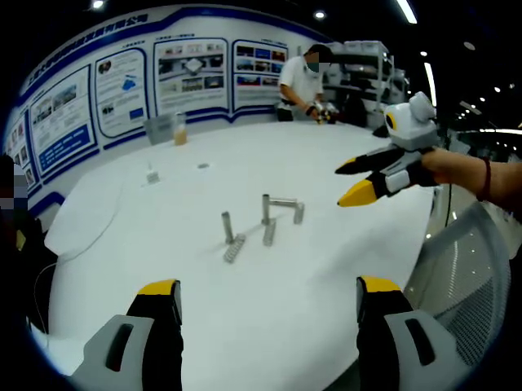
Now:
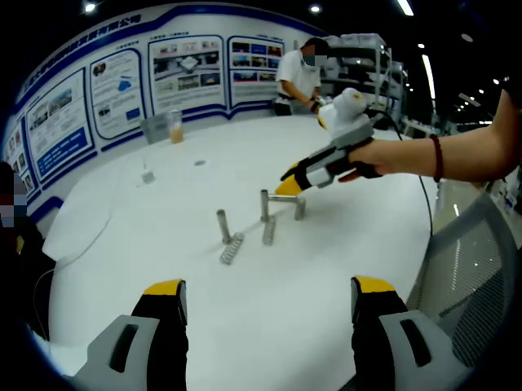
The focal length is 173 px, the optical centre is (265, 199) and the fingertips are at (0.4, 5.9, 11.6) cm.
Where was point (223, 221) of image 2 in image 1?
[227, 223]
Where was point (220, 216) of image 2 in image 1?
[225, 217]
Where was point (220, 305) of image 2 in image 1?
[222, 300]
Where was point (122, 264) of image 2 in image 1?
[125, 261]
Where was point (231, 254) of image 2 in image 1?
[234, 254]
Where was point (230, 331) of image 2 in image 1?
[231, 326]
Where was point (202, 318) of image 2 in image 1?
[205, 315]
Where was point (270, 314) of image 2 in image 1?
[269, 310]
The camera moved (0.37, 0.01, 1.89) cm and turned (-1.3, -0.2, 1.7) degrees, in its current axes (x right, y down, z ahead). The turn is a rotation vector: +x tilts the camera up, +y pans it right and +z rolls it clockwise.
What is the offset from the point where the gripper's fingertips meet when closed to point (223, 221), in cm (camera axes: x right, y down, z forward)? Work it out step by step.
Same point in image 1: (227, 223)
Lens distortion: small
Without the rotation = (227, 223) rotated by (1.3, 0.2, -1.7) degrees = (228, 220)
Disparity in x = 228 - 223 = 5 px, too small to triangulate
Estimated depth ~ 22.8 cm
Right of the camera ~ -5.7 cm
Down from the camera ~ 3.0 cm
From the fingertips = (right, down, depth) - fingertips = (-5.7, 3.0, 22.8) - (0.4, 5.9, 11.6) = (-6.1, -2.9, 11.2) cm
Between the fingers? no
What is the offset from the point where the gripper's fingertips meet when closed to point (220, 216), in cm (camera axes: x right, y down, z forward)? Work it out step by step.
Same point in image 1: (225, 217)
Lens distortion: small
Without the rotation = (225, 217) rotated by (1.3, 0.2, -1.7) degrees = (226, 214)
Disparity in x = 226 - 220 = 6 px, too small to triangulate
Estimated depth ~ 22.2 cm
Right of the camera = (x - centre x) * depth / focal length = (220 - 265) * 22.2 / 173 = -5.8 cm
Down from the camera = (y - centre y) * depth / focal length = (216 - 199) * 22.2 / 173 = 2.2 cm
From the fingertips = (right, down, depth) - fingertips = (-5.8, 2.2, 22.2) - (0.4, 5.9, 11.6) = (-6.2, -3.7, 10.6) cm
Between the fingers? no
